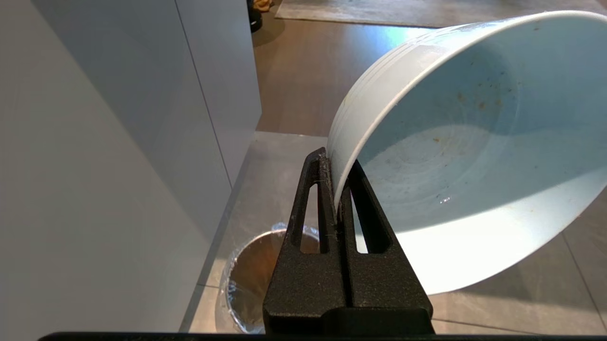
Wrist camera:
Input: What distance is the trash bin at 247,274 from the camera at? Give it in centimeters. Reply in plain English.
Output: The trash bin at 247,274 has a depth from the camera of 53.2 centimeters.
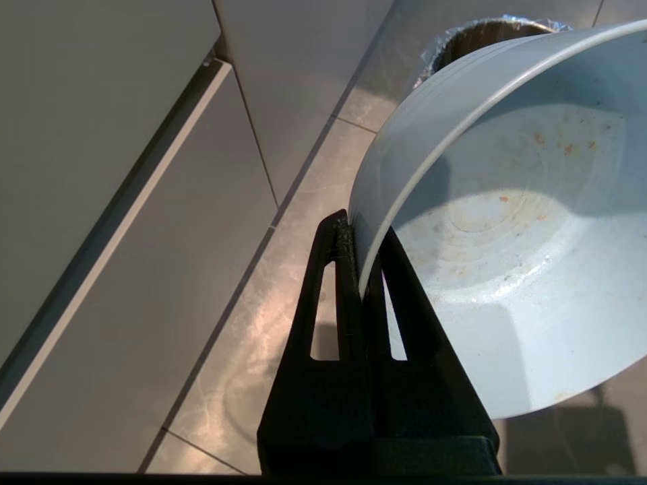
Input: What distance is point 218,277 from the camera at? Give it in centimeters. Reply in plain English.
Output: Point 218,277 has a depth from the camera of 50.6 centimeters.
